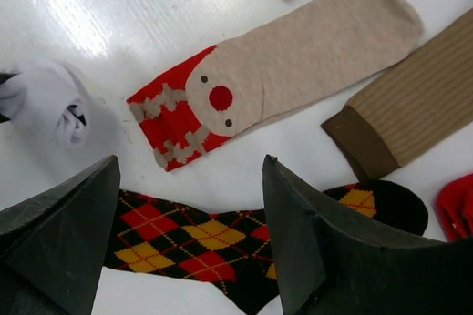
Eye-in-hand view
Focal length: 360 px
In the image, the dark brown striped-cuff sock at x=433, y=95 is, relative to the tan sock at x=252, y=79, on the right.
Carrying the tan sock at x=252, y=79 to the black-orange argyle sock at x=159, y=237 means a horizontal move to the left in the frame.
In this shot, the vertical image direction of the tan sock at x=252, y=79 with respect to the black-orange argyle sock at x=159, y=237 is up.
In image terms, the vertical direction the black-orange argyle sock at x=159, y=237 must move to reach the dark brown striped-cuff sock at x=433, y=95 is up.
